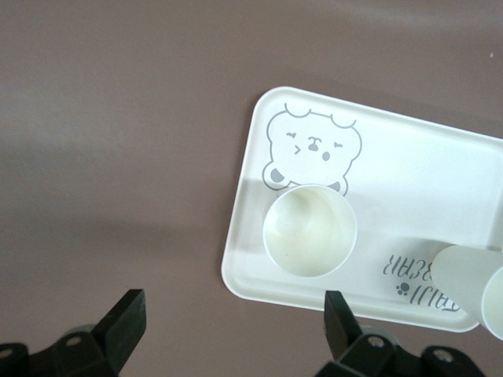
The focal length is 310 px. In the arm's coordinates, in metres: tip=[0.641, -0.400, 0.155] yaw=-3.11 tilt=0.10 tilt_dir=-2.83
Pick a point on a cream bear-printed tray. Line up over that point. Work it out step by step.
Cream bear-printed tray: at (421, 182)
Spot straight below the gripper: (229, 244)
Offset right in the picture ~ 0.211 m
Offset up in the picture ~ 0.059 m
Picture right, in the arm's axes = (cos(yaw), sin(yaw)) = (cos(-3.11), sin(-3.11)) = (-1.000, -0.032)
Picture up, in the arm's axes = (-sin(yaw), cos(yaw)) = (0.032, -1.000)
Move = offset right * picture right + offset up * picture up = 0.211 * (-1.000, -0.032) + 0.059 * (0.032, -1.000) = (-0.209, -0.066) m
Goal = tip + move = (0.641, -0.400) + (-0.209, -0.066) = (0.432, -0.466) m
Length of the move = sqrt((-0.209)**2 + (-0.066)**2) = 0.219 m
Lined up to begin with (within 0.02 m)? 0.219 >= 0.02, so no
